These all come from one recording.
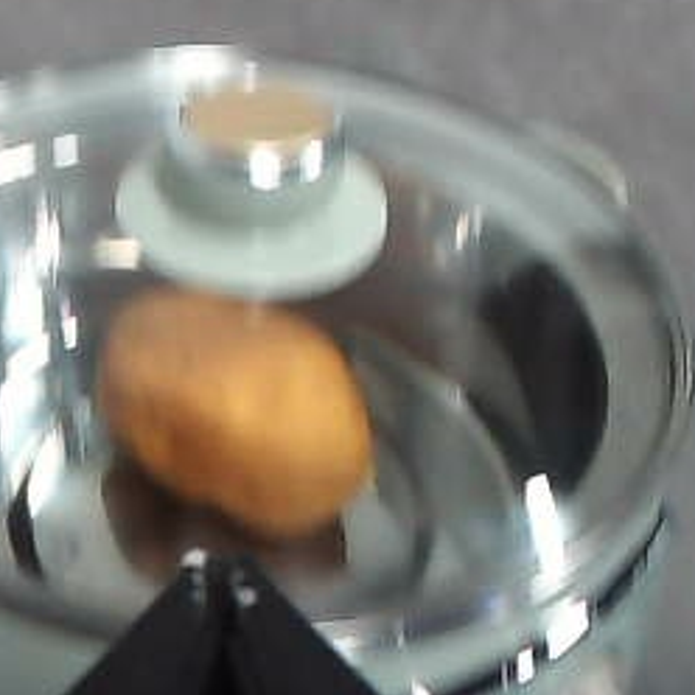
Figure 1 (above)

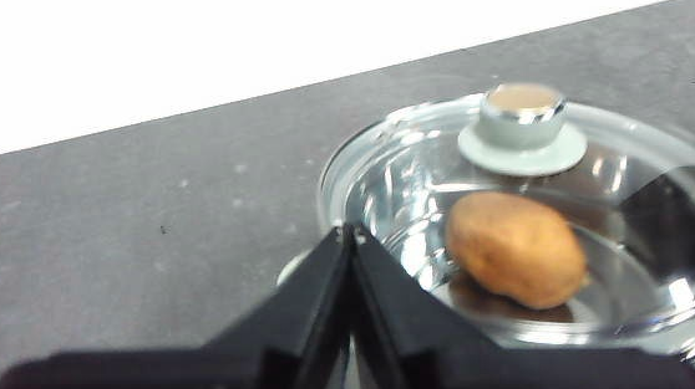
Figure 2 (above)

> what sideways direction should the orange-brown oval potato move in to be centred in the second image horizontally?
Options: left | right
left
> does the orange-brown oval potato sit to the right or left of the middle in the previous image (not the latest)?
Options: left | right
left
